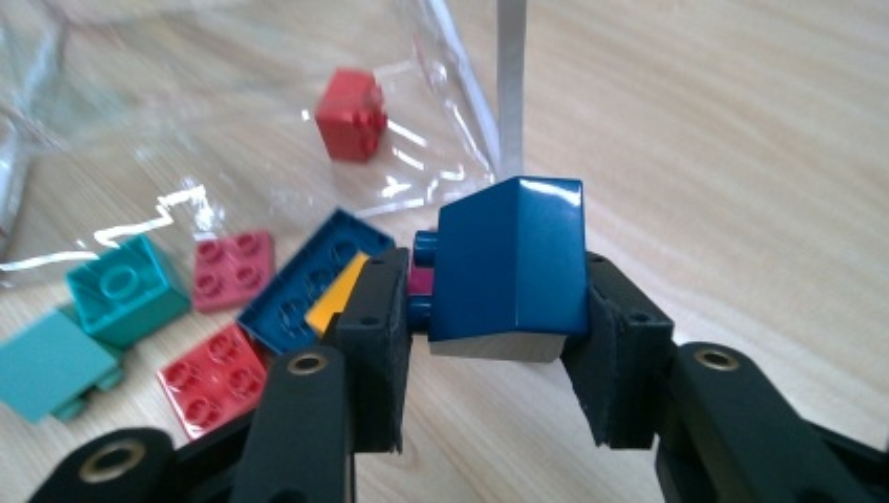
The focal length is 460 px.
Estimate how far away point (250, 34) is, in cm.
28.4
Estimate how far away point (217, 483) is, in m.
0.061
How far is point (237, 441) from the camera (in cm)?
6.5
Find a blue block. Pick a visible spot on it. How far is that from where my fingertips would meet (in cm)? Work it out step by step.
Where the fingertips would meet: pixel (479, 278), depth ~ 11.2 cm
Blue block: pixel (273, 317), depth ~ 18.2 cm
Forward = object depth - fingertip depth = 18.2 - 11.2 = 7.0 cm
Right of the fingertips ~ -7.7 cm
Down from the fingertips ~ 2.0 cm
Total distance = sqrt(forward**2 + right**2 + down**2) = sqrt(7.0**2 + (-7.7)**2 + 2.0**2) = 10.6 cm
